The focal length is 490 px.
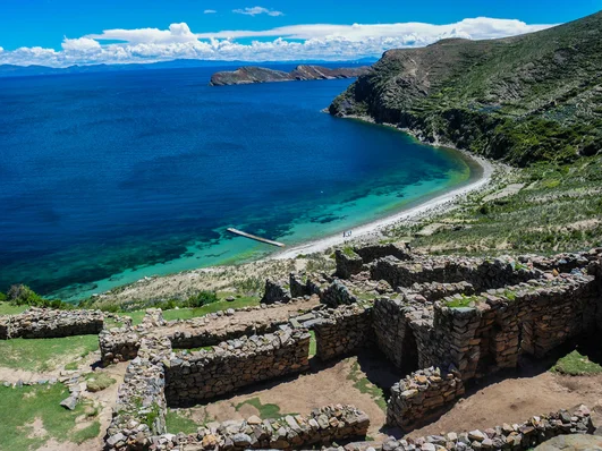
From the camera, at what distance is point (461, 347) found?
12.1 metres

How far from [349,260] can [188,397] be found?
11330mm

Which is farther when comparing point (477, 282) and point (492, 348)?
point (477, 282)

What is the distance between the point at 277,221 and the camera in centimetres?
6626

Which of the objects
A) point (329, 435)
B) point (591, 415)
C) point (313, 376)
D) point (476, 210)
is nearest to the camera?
point (591, 415)

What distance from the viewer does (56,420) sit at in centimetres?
1390

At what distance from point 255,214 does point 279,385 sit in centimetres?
5477

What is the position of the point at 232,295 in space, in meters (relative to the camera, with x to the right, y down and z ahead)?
(-4.25, 4.36, 30.84)

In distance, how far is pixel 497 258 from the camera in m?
16.4

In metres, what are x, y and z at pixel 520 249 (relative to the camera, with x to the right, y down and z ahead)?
(14.21, 1.58, 31.47)

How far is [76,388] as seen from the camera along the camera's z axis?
609 inches

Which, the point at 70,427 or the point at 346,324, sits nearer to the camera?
the point at 70,427

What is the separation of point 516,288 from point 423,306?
114 inches

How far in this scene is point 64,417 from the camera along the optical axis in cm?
1405

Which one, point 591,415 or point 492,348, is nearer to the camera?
point 591,415

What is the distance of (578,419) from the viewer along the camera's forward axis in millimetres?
9503

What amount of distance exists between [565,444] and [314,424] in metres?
5.87

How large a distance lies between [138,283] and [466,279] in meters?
34.6

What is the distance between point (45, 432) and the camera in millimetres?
13460

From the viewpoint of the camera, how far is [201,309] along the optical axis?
2443 centimetres

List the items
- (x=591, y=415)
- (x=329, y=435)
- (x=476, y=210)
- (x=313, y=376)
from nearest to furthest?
(x=591, y=415) → (x=329, y=435) → (x=313, y=376) → (x=476, y=210)

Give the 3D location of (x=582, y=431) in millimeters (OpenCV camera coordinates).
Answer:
(5284, 3867, 9131)

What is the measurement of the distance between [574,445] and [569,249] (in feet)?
81.3
